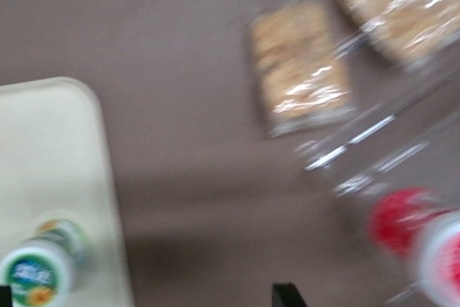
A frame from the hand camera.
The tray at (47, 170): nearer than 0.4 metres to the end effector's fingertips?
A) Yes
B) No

A)

